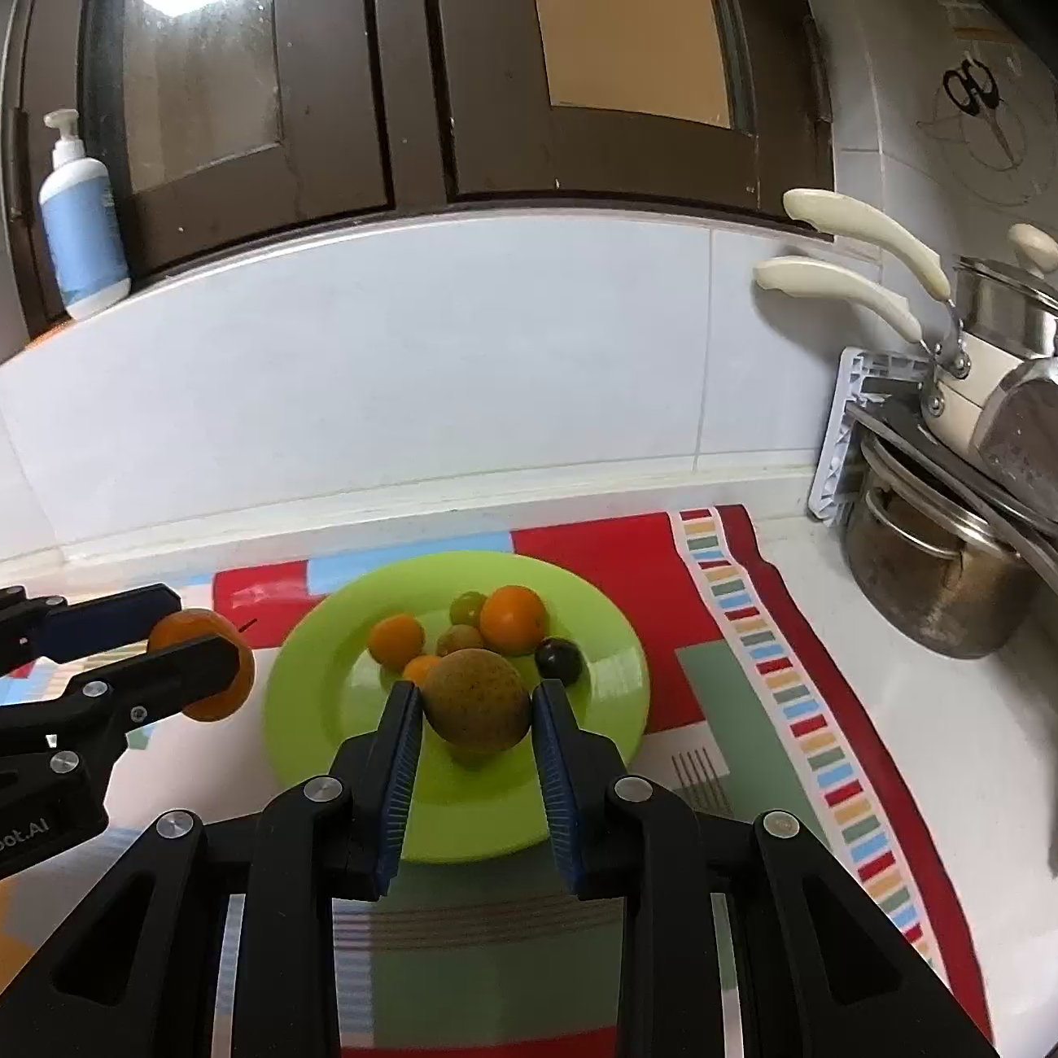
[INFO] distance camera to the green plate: 282 millimetres.
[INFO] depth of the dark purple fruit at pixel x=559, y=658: 267 millimetres.
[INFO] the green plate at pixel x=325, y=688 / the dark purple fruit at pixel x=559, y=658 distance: 138 millimetres.
